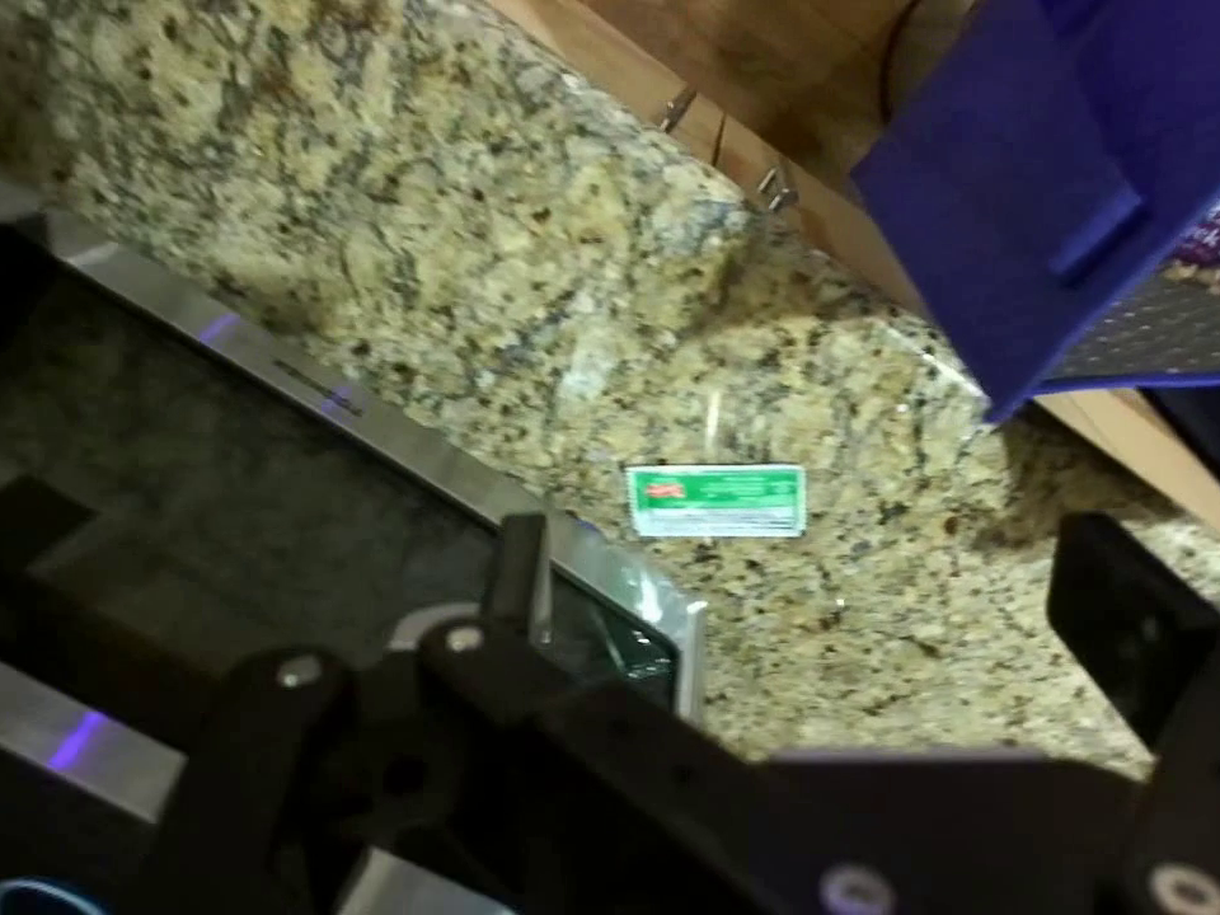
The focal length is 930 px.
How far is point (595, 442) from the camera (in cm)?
50.1
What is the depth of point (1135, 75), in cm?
32.9
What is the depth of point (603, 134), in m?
0.439
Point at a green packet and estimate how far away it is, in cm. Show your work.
Pixel: (697, 500)
Edge pixels: (629, 500), (805, 500)
Size in pixels = 805 - 629 = 176 px
Physical size: about 9.4 cm
Distance from the camera = focal length * physical size / size in pixels = 930 * 9.4 / 176 = 49.7 cm
